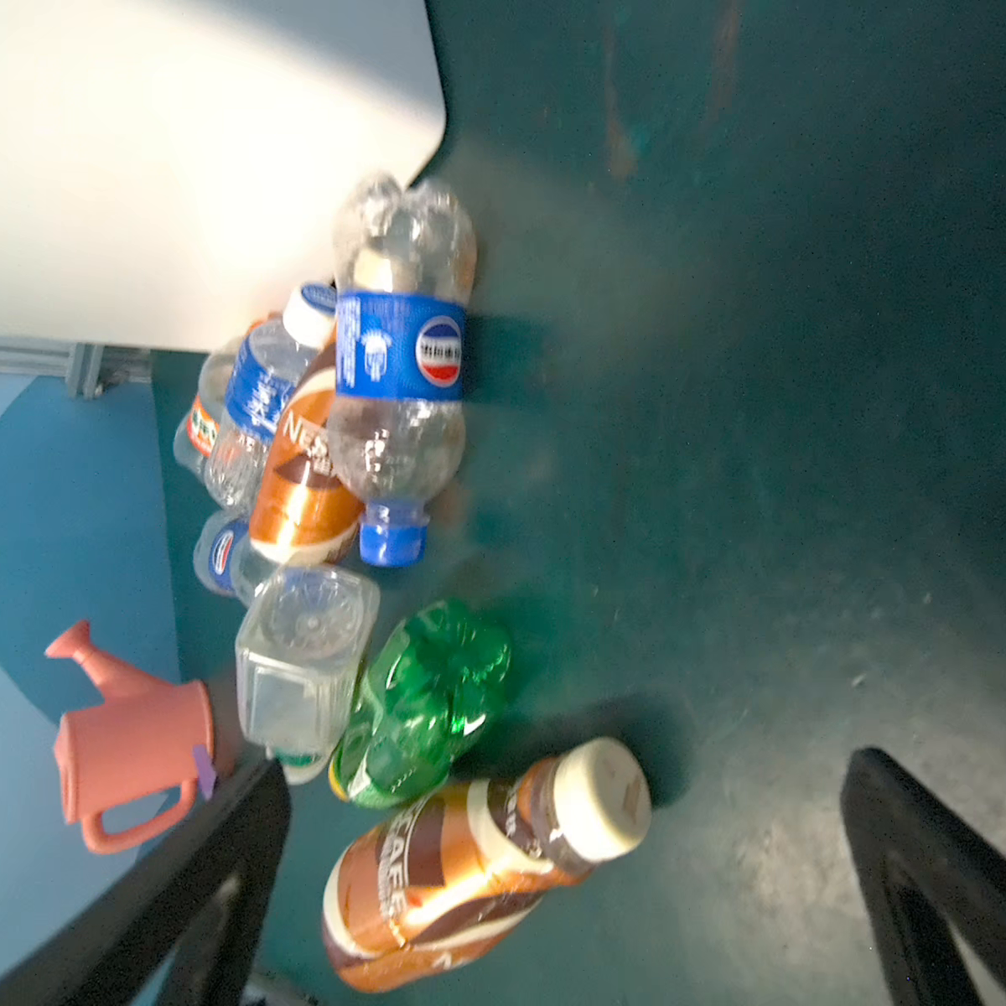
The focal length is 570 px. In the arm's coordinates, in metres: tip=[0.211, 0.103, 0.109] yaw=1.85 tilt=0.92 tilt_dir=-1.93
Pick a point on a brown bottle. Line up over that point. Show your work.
Brown bottle: pixel (446, 874)
Going straight down, the gripper lands at: (791, 660)
Offset right in the image ~ -0.109 m
Offset up in the image ~ -0.086 m
Image right, in the arm's axes = (cos(yaw), sin(yaw)) = (cos(1.85), sin(1.85)) = (-0.276, 0.961)
Image up, in the arm's axes = (-sin(yaw), cos(yaw)) = (-0.961, -0.276)
Move = offset right * image right + offset up * image up = -0.109 * (-0.276, 0.961) + (-0.086) * (-0.961, -0.276) = (0.113, -0.081) m
Goal = tip + move = (0.211, 0.103) + (0.113, -0.081) = (0.324, 0.022) m
Distance to move = sqrt(0.113**2 + (-0.081)**2) = 0.139 m
Already lined up (within 0.02 m)? 0.139 >= 0.02, so no
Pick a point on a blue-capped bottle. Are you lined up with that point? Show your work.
Blue-capped bottle: pixel (401, 235)
Going straight down, the gripper lands at: (791, 660)
Offset right in the image ~ -0.139 m
Offset up in the image ~ 0.144 m
Image right, in the arm's axes = (cos(yaw), sin(yaw)) = (cos(1.85), sin(1.85)) = (-0.276, 0.961)
Image up, in the arm's axes = (-sin(yaw), cos(yaw)) = (-0.961, -0.276)
Move = offset right * image right + offset up * image up = -0.139 * (-0.276, 0.961) + 0.144 * (-0.961, -0.276) = (-0.100, -0.173) m
Goal = tip + move = (0.211, 0.103) + (-0.100, -0.173) = (0.111, -0.070) m
Distance to move = sqrt((-0.100)**2 + (-0.173)**2) = 0.200 m
Lined up (within 0.02 m)? 0.200 >= 0.02, so no
